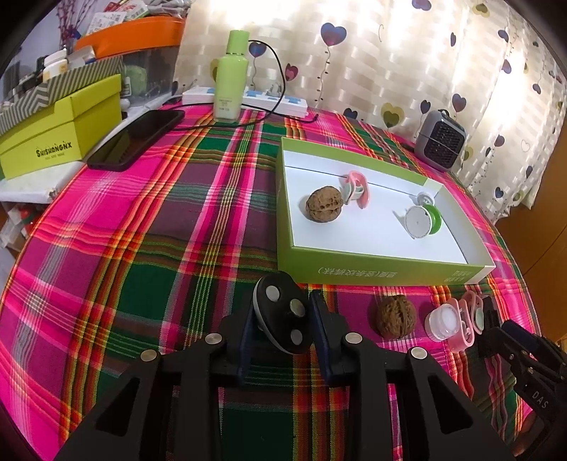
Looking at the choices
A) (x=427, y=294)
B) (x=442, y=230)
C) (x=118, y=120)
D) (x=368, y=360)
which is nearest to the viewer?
(x=368, y=360)

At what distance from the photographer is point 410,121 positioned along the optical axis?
0.483m

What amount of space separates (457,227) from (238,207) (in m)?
0.268

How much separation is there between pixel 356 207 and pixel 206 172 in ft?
0.505

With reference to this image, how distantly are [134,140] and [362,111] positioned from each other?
1.765 ft

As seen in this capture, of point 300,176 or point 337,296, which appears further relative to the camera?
point 300,176

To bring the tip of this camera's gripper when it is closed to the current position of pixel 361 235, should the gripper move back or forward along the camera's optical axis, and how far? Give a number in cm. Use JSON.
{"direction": "forward", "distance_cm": 5.2}

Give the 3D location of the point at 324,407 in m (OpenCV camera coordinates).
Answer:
(0.022, 0.090, 0.092)

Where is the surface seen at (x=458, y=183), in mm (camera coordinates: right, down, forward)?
(445, -148, 409)

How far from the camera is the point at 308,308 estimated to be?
10.9 cm

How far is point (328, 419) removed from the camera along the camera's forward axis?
0.088 meters

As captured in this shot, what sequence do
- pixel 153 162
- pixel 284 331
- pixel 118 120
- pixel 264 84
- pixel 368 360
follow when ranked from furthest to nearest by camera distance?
pixel 264 84, pixel 118 120, pixel 153 162, pixel 284 331, pixel 368 360

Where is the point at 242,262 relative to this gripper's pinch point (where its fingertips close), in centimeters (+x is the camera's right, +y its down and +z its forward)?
(-2.7, -2.1, 1.3)

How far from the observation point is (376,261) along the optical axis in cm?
12.3

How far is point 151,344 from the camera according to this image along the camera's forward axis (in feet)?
0.311

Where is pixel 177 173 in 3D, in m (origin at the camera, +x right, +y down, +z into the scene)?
(-0.105, -0.067, 0.192)

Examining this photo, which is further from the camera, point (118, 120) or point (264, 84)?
point (264, 84)

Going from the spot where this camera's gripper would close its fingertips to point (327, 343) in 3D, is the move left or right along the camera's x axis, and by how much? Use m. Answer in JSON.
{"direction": "right", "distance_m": 0.017}

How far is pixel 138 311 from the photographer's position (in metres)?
0.104

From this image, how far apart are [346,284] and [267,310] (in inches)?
2.65

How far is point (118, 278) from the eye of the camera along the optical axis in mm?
113

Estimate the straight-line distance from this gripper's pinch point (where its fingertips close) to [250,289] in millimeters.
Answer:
21

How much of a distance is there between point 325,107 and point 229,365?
581mm

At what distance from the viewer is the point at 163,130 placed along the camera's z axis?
0.758 feet

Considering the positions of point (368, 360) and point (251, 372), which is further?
point (251, 372)

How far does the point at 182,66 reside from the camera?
1.163 ft

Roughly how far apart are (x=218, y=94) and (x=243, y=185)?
18.5 cm
